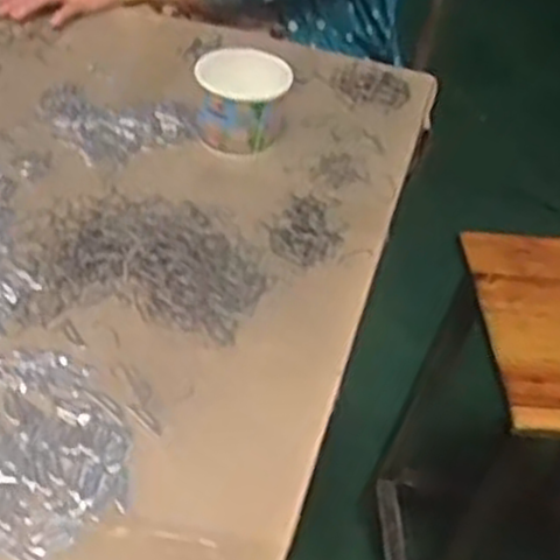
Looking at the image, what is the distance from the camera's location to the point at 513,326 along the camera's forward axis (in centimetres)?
102.2

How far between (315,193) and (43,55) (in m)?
0.365

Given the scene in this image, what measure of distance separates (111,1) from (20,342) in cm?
55.8

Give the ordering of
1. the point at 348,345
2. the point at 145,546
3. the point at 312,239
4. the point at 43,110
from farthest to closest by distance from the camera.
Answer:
the point at 43,110 → the point at 312,239 → the point at 348,345 → the point at 145,546

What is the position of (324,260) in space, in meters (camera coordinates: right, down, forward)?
(0.038, -0.016, 0.802)

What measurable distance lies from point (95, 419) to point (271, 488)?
0.135 metres

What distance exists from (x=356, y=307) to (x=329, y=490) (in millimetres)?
835

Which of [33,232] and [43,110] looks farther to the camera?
[43,110]

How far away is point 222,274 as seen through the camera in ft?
2.509

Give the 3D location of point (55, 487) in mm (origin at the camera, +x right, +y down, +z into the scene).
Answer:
(-152, 140, 592)

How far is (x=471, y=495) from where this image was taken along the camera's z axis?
1.518m

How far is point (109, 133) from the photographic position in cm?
90.3

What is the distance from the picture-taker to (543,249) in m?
1.117

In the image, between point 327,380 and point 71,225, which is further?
point 71,225

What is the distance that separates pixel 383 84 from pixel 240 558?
0.622 m

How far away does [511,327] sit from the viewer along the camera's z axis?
1.020 meters

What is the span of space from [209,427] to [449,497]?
918 mm

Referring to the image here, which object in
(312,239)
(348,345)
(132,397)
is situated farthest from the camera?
(312,239)

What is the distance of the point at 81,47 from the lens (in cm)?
100.6

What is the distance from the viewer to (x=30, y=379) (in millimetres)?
656

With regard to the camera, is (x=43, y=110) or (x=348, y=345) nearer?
(x=348, y=345)

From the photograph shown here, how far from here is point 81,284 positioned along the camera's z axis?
73.8cm

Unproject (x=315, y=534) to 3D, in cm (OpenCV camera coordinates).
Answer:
(5.6, 41.5, 146.7)
